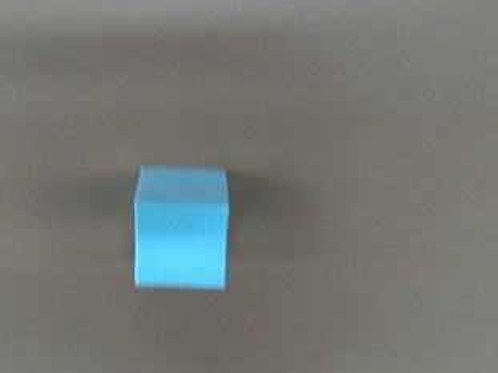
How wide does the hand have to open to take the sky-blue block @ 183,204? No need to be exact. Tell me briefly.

Something like 57 mm.

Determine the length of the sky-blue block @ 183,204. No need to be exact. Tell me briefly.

Approximately 83 mm.

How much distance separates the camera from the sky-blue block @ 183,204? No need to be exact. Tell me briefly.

I'd say 386 mm.

